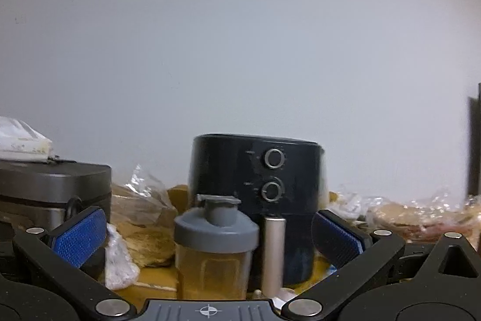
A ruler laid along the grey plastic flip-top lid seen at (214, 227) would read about 9 centimeters.
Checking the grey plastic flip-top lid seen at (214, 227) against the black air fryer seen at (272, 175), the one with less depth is the grey plastic flip-top lid.
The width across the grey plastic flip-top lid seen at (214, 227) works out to 6 centimeters.
